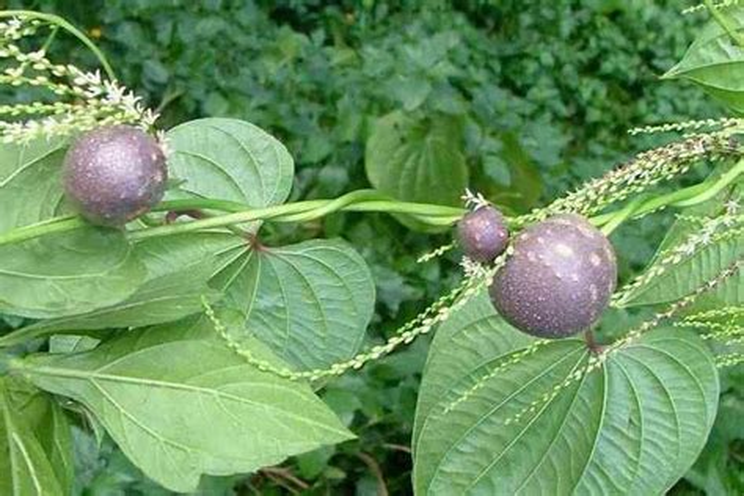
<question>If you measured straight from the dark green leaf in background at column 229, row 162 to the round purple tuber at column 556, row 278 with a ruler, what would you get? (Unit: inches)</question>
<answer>approximately 8.4 inches</answer>
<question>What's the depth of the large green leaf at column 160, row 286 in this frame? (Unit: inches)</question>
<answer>approximately 25.8 inches</answer>
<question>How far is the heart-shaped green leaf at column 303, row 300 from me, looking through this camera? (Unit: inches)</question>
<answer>approximately 29.2 inches</answer>
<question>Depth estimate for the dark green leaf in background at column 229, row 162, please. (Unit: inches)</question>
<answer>approximately 30.3 inches</answer>
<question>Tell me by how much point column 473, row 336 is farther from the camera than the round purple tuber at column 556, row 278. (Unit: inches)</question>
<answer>approximately 5.9 inches</answer>
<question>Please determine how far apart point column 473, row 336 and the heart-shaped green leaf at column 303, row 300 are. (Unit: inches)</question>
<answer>approximately 2.4 inches</answer>
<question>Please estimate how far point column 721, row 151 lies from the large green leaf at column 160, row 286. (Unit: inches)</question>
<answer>approximately 7.0 inches</answer>
